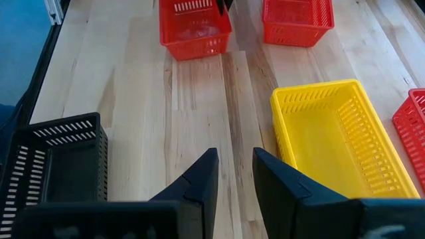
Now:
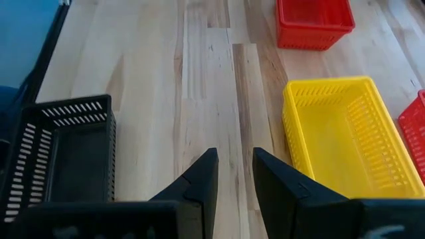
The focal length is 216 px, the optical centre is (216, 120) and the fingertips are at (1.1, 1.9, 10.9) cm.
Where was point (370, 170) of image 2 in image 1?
[364, 174]
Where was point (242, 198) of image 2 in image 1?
[234, 209]
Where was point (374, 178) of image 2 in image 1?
[367, 181]
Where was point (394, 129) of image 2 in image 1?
[384, 133]
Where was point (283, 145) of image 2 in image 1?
[275, 152]
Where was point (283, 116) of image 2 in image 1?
[273, 123]
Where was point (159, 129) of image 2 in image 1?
[150, 143]
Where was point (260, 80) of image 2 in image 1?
[250, 87]
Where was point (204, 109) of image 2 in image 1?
[194, 120]
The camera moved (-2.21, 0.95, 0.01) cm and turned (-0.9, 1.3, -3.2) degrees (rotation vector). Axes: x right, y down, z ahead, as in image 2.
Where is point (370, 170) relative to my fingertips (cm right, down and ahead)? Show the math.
Match in image 1: (364, 174)
Lens distortion: small
With the camera's turn undone = (364, 174) rotated by (0.9, -1.3, 3.2) degrees = (353, 178)
Shift in x = 353 - 370 = -17 px
Pixels from centre = 353 - 216 = 137 px
Depth = (focal length × move right - pixels from centre × move ahead) / shift = (216 × (-2.21) - 137 × 0.01) / (-17) = (-477.36 - 1.37) / (-17) = -478.73 / (-17) = 28.2 cm
Right of the camera ≈ 20.5 cm
Down from the camera ≈ 6.6 cm
From the fingertips = (right, down, depth) - fingertips = (20.5, 6.6, 28.2) - (1.1, 1.9, 10.9) = (19.4, 4.7, 17.3) cm
Would the fingertips close on that exact spot? no
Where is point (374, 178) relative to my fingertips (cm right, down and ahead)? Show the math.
Match in image 1: (367, 181)
Lens distortion: small
With the camera's turn undone = (367, 181) rotated by (0.9, -1.3, 3.2) degrees = (356, 184)
Shift in x = 356 - 374 = -18 px
Pixels from centre = 356 - 216 = 140 px
Depth = (focal length × move right - pixels from centre × move ahead) / shift = (216 × (-2.21) - 140 × 0.01) / (-18) = (-477.36 - 1.4) / (-18) = -478.76 / (-18) = 26.6 cm
Right of the camera ≈ 19.7 cm
Down from the camera ≈ 7.2 cm
From the fingertips = (right, down, depth) - fingertips = (19.7, 7.2, 26.6) - (1.1, 1.9, 10.9) = (18.6, 5.3, 15.7) cm
Would the fingertips close on that exact spot? no
